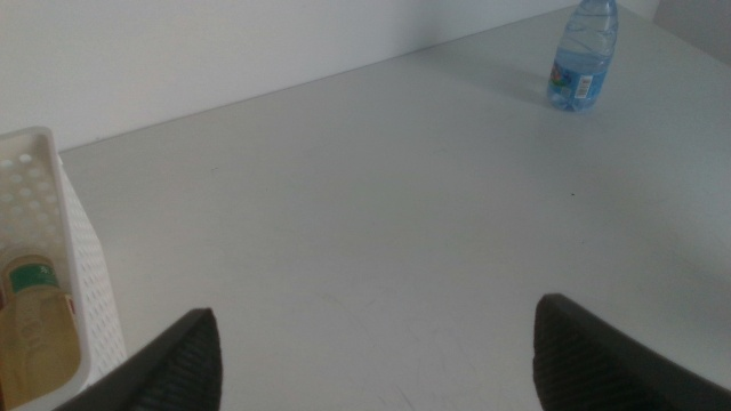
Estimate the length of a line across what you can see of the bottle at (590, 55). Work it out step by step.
Physical size ≈ 6.1 cm
Opposite edges: (559, 47), (611, 61)
Size in the image = √((611 − 559)² + (61 − 47)²) = 54 px
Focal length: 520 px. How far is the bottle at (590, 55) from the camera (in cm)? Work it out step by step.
Depth = focal length × physical size ÷ size in the image = 520 × 6.1 ÷ 54 = 58.7 cm
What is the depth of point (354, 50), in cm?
71.9
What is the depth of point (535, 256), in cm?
50.3
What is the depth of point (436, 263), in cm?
50.1
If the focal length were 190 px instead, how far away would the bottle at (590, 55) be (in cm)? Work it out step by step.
Depth = focal length × physical size ÷ size in the image = 190 × 6.1 ÷ 54 = 21.5 cm
